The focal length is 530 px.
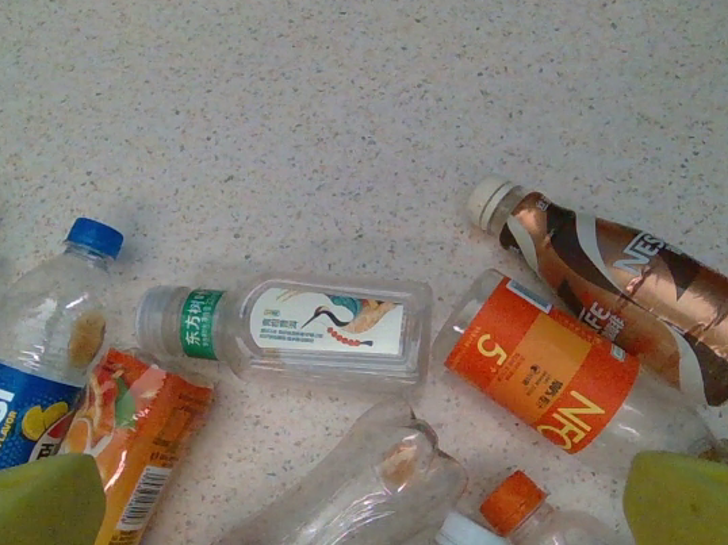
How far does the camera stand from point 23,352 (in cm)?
28.2

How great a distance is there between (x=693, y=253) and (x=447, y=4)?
243 mm

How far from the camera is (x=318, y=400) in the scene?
0.310 meters

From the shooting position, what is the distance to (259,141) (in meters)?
0.374

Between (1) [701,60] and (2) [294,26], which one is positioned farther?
(2) [294,26]

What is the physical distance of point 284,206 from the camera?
354 mm

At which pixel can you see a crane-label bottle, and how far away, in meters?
(305, 325), 0.263 meters

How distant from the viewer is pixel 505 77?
1.205 ft

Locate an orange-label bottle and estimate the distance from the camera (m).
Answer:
[555, 379], 0.244 m

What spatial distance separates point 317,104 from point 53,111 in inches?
8.24

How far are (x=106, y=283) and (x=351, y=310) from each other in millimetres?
170

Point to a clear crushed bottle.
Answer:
(325, 521)

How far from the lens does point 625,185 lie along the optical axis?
332mm

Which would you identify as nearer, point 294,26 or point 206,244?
point 206,244

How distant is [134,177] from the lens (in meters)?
0.376

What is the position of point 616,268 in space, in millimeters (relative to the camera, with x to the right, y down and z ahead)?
(124, -2, 261)

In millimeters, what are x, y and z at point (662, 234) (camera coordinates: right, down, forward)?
(179, -23, 319)

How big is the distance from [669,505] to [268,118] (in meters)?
0.351

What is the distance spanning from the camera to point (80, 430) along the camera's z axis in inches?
10.19
